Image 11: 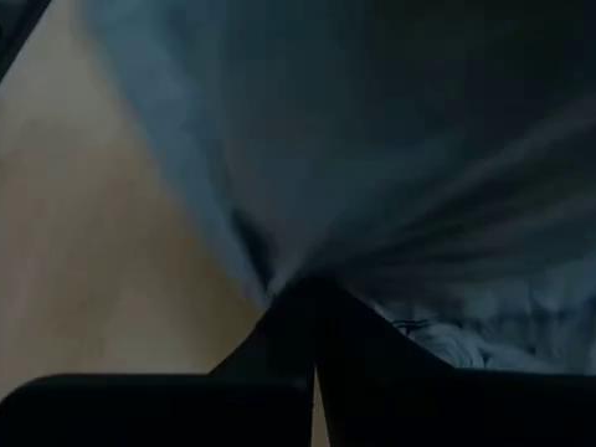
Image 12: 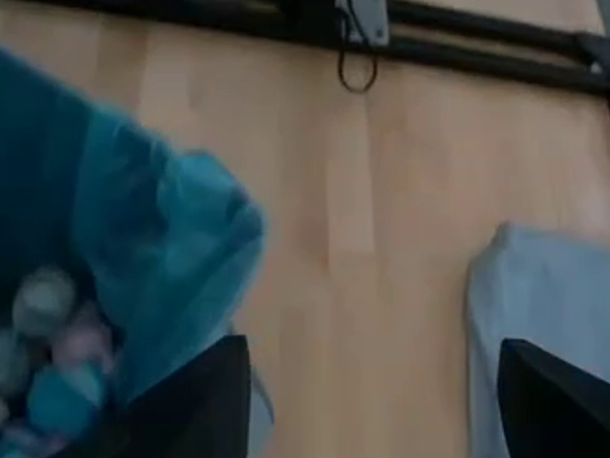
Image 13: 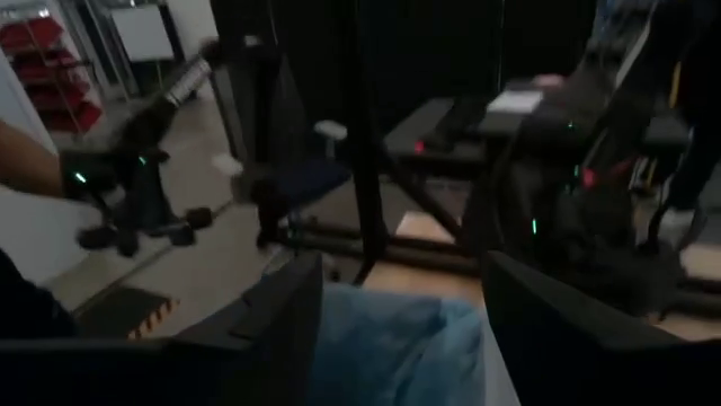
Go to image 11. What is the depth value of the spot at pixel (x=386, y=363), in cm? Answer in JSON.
{"value_cm": 6.2}
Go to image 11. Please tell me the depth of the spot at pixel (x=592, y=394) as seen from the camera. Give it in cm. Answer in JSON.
{"value_cm": 3.7}
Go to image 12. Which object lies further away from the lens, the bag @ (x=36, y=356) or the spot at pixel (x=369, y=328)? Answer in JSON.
{"value": "spot at pixel (x=369, y=328)"}
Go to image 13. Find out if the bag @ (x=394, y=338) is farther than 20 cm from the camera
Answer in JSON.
{"value": true}
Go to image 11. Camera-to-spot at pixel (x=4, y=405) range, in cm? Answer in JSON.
{"value_cm": 3.5}
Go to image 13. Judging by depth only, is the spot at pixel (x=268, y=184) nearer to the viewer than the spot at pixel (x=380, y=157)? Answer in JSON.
{"value": false}
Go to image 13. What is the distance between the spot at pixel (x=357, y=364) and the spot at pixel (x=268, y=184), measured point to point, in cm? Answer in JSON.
{"value_cm": 51.4}
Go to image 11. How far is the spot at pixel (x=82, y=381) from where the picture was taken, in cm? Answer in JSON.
{"value_cm": 3.5}
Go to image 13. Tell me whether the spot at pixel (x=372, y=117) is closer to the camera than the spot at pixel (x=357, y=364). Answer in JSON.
{"value": false}
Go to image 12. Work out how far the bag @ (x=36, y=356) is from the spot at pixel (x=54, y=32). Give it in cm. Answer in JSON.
{"value_cm": 33.9}
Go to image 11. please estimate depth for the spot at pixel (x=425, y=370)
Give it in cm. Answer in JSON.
{"value_cm": 6.0}
